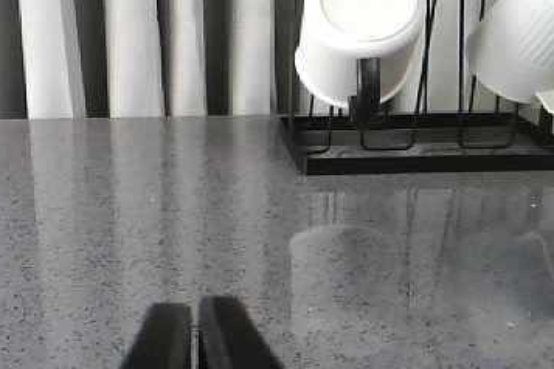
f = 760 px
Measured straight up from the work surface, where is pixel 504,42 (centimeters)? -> 10.4 centimetres.
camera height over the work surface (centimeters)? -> 20.3 centimetres.
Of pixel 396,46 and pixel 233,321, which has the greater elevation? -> Pixel 233,321.
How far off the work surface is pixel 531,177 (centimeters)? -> 0.0 centimetres.
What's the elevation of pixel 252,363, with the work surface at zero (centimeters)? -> 15.1 centimetres.
